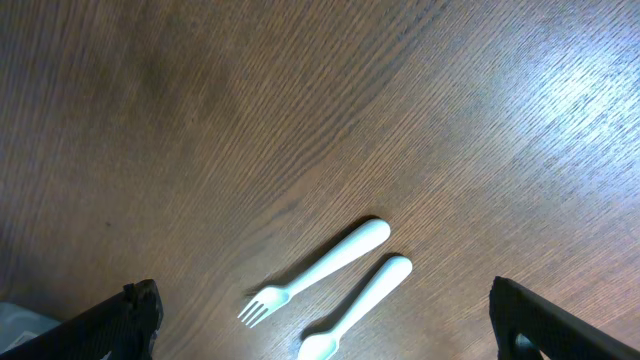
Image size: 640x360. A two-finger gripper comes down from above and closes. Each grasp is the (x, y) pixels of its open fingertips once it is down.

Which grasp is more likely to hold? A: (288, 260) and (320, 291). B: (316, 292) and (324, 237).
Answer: A

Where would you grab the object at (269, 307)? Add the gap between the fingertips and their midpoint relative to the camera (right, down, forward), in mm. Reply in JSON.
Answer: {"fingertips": [[292, 264], [319, 287]], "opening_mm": 34, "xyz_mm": [-9, 82, 276]}

